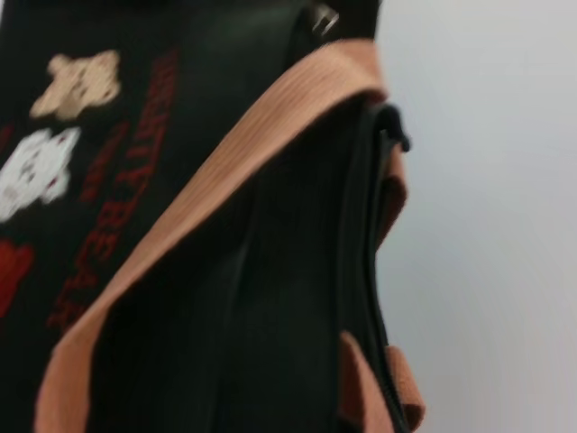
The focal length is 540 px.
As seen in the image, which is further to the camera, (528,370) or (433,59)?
(433,59)

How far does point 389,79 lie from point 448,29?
84 millimetres

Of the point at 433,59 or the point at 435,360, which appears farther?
the point at 433,59

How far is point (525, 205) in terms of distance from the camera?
53.8 centimetres

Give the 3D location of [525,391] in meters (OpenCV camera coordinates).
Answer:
(0.208, 0.157, 0.498)

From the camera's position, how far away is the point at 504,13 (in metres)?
0.603

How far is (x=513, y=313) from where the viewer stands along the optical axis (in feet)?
1.686

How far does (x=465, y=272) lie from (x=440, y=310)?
0.045 metres

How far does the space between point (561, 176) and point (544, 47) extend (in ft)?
0.471

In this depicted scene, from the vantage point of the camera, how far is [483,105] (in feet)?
1.914

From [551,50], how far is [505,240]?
0.206m

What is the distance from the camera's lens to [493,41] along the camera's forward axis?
599 mm

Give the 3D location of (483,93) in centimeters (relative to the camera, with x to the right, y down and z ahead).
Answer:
(20.2, -13.3, 58.7)

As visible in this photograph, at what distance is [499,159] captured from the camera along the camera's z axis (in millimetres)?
560

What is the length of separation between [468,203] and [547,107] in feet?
0.401

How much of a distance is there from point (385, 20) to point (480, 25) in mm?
116

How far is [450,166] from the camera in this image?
0.581 meters

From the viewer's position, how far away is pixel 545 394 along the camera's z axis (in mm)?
491

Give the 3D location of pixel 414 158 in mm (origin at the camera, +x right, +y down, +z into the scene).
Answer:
(132, -66, 603)

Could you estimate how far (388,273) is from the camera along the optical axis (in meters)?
0.577
